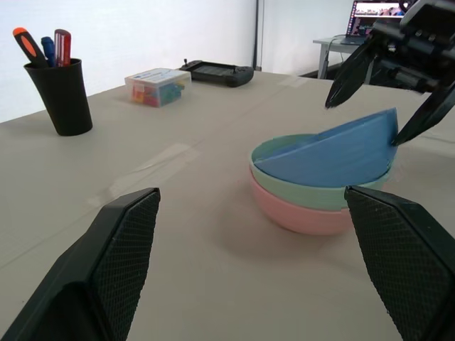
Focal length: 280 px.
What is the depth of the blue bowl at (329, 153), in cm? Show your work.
Real size ≈ 4.8 cm
Opposite edges: (323, 132), (340, 186)
Size in the image = √((340 - 323)² + (186 - 132)²) = 57 px
Distance = focal length · real size / size in the image = 280 · 4.8 / 57 = 23.6 cm
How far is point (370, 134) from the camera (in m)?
0.234
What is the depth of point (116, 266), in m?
0.066
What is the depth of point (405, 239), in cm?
6.9
